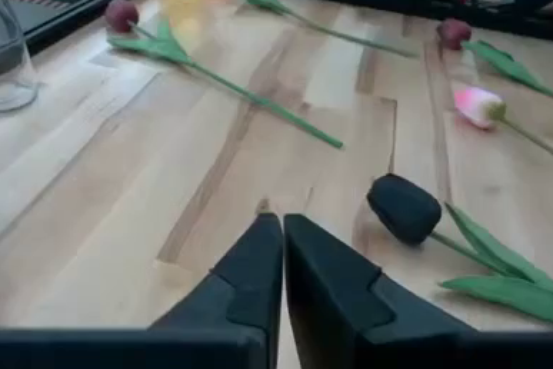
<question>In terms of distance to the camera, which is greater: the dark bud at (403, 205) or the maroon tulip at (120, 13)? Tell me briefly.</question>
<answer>the maroon tulip</answer>
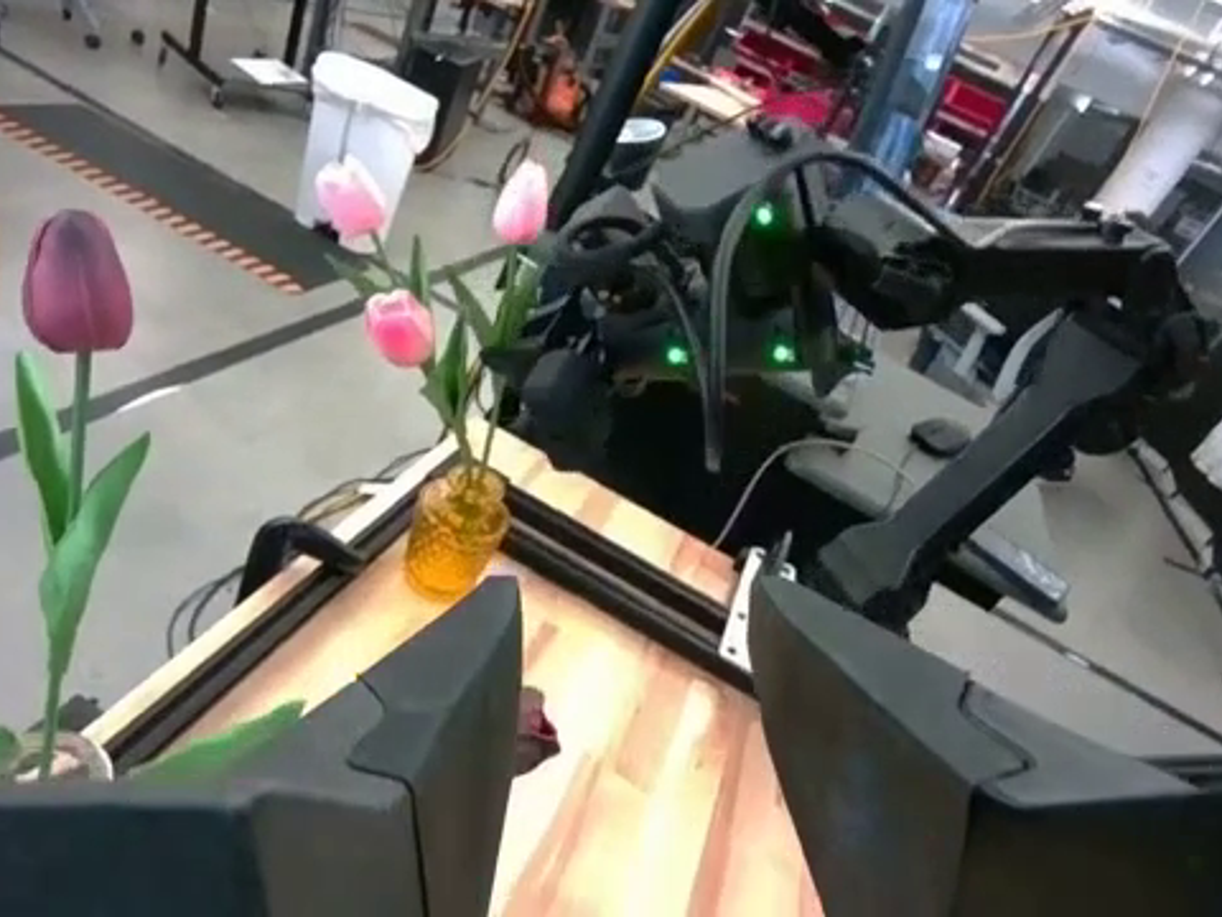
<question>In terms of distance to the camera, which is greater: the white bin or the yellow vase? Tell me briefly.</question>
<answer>the white bin</answer>
